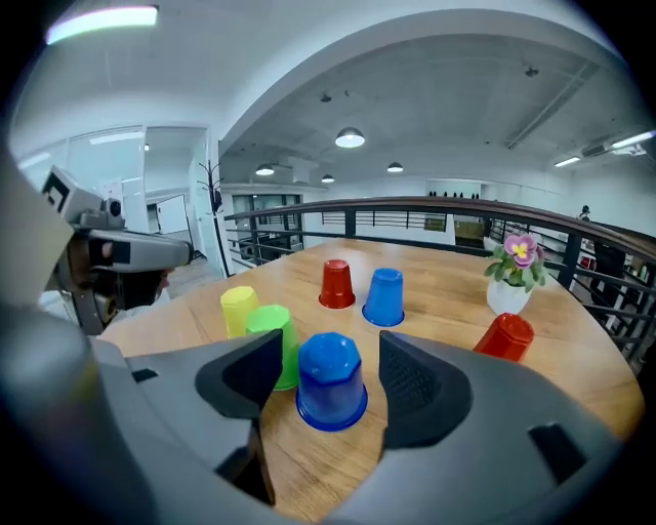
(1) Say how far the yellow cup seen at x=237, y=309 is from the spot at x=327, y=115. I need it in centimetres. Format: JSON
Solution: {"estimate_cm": 459.4}
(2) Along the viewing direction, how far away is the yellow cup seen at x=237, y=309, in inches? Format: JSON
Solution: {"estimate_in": 6.9}
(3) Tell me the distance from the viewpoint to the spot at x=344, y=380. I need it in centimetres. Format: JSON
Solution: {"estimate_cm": 8.0}
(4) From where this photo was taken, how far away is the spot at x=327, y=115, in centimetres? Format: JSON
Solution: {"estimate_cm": 303.3}
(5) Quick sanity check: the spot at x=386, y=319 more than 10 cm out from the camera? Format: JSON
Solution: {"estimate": true}
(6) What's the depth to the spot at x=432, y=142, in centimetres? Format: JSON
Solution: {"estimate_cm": 390.0}
